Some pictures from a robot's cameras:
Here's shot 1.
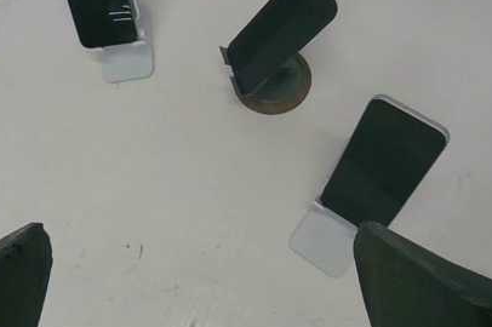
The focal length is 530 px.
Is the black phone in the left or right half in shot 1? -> right
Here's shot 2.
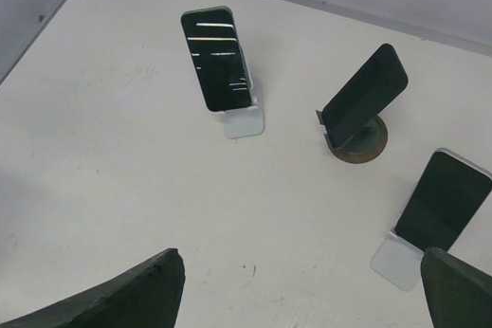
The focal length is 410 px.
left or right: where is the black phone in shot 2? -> right
